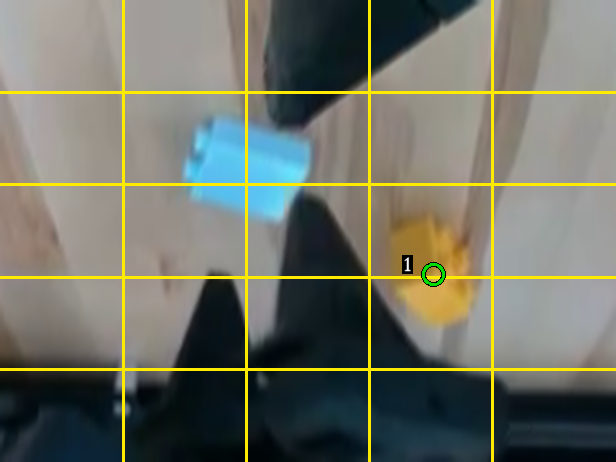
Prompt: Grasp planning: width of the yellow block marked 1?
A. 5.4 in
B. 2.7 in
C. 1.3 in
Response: C

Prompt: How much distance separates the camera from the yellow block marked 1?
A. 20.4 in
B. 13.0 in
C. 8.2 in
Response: B

